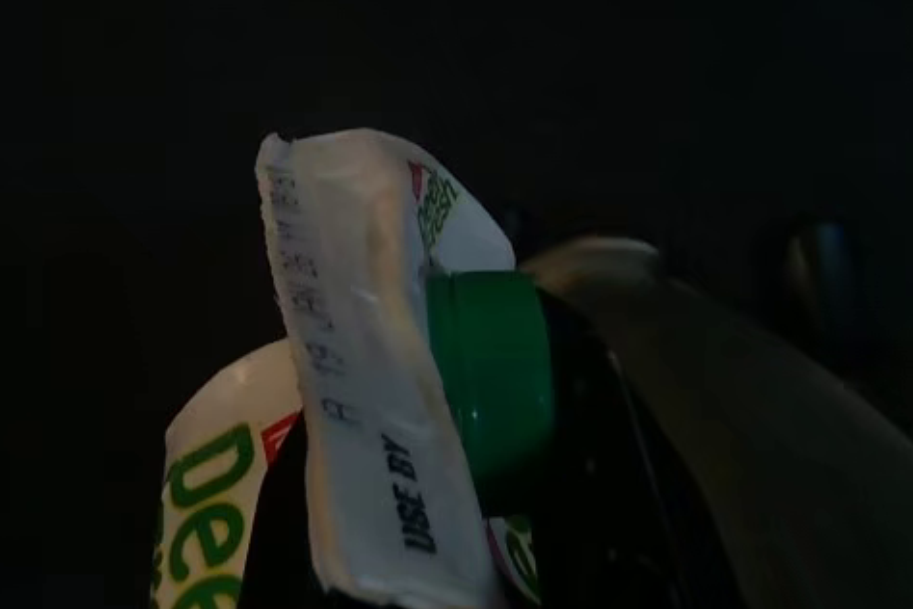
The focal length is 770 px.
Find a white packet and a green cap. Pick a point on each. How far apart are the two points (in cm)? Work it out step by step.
White packet: pixel (363, 214), depth ≈ 8.2 cm
Green cap: pixel (486, 320), depth ≈ 8.1 cm
Offset across the image ≈ 1.7 cm
Depth offset = 8.2 − 8.1 = 0.1 cm
Straight-line distance = √(offset across the image² + depth offset²) = √(1.7² + 0.1²) = 1.7 cm
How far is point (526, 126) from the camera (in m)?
0.608
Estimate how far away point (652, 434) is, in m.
0.072
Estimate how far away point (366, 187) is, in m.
0.085
